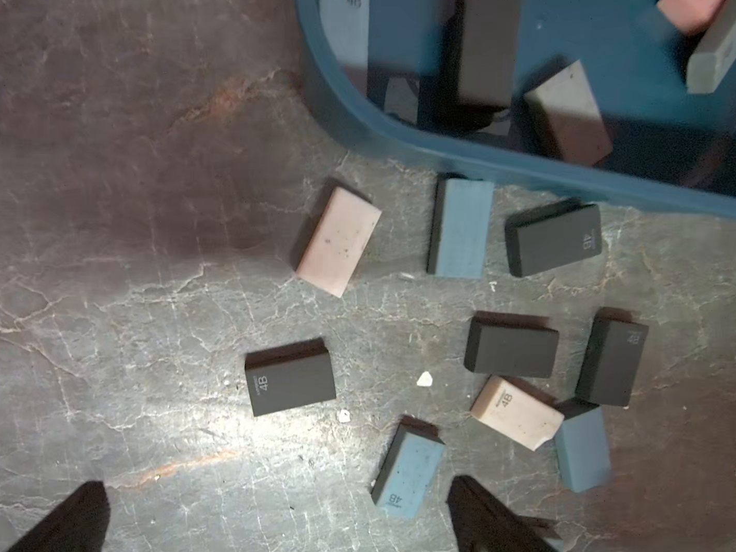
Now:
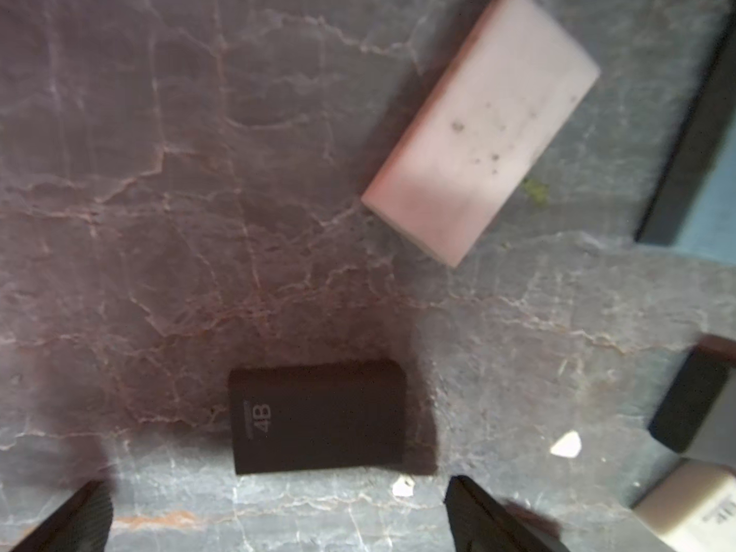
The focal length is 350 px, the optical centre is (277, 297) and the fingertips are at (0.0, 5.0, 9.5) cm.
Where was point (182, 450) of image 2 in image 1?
[224, 413]
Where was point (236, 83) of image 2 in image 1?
[233, 233]
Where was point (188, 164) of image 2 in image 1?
[215, 270]
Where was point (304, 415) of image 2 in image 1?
[284, 379]
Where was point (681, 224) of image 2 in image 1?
[436, 264]
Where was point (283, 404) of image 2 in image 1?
[273, 376]
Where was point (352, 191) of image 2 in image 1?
[291, 270]
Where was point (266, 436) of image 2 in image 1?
[266, 392]
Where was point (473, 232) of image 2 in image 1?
[344, 281]
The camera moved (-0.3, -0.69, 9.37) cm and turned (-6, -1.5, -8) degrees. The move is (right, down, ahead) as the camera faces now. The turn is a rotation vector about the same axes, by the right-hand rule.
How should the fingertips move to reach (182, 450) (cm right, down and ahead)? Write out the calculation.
Match in image 1: (224, 413)
Lens distortion: small
With the camera's turn undone = (224, 413) rotated by (6, 1.5, 8) degrees = (222, 366)
Shift in y = 366 - 450 = -84 px
Pixels from centre = 366 - 297 = 69 px
Depth = (focal length * move down - pixels from centre * move ahead) / shift = (350 * (-0.69) - 69 * 9.37) / (-84) = (-241.5 - 646.53) / (-84) = -888.03 / (-84) = 10.6 cm
Right of the camera: about -2.9 cm
Down from the camera: about 4.3 cm
From the fingertips = (right, down, depth) - fingertips = (-2.9, 4.3, 10.6) - (0.0, 5.0, 9.5) = (-2.9, -0.7, 1.1) cm
Is that point where the fingertips would close? maybe
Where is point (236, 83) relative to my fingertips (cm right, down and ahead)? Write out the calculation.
Match in image 1: (233, 233)
Lens distortion: small
With the camera's turn undone = (233, 233) rotated by (6, 1.5, 8) degrees = (253, 190)
Shift in y = 190 - 83 = 107 px
Pixels from centre = 190 - 297 = -107 px
Depth = (focal length * move down - pixels from centre * move ahead) / shift = (350 * (-0.69) - (-107) * 9.37) / 107 = (-241.5 - (-1002.59)) / 107 = 761.09 / 107 = 7.1 cm
Right of the camera: about -0.8 cm
Down from the camera: about -4.1 cm
From the fingertips = (right, down, depth) - fingertips = (-0.8, -4.1, 7.1) - (0.0, 5.0, 9.5) = (-0.8, -9.1, -2.4) cm
Is that point where the fingertips would close? no
